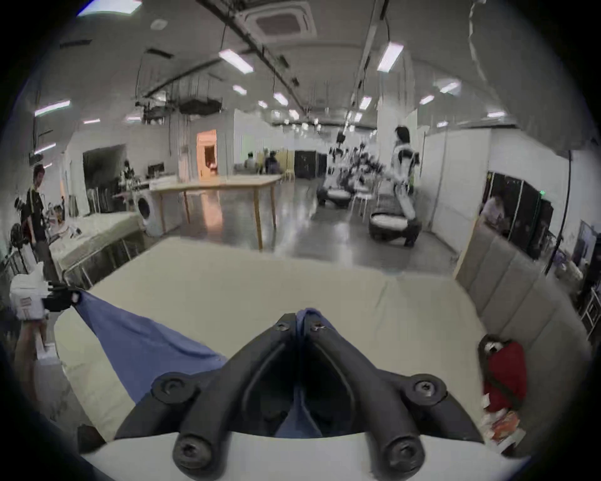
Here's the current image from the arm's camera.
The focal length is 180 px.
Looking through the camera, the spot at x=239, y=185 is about 1.630 meters away.
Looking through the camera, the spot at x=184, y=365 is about 0.366 meters away.
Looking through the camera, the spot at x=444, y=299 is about 0.642 meters away.
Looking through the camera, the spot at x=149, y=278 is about 0.714 meters away.
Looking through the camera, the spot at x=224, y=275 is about 0.806 meters away.
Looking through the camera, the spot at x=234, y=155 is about 6.128 meters away.
